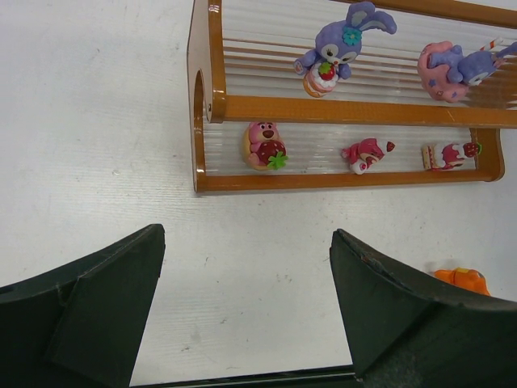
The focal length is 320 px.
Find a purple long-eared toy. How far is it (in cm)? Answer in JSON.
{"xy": [338, 40], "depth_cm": 23.7}
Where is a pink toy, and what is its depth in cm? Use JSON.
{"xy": [367, 153], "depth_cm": 41.7}
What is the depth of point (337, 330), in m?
0.43
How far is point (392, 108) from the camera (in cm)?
30.0
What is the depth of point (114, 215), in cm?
36.5
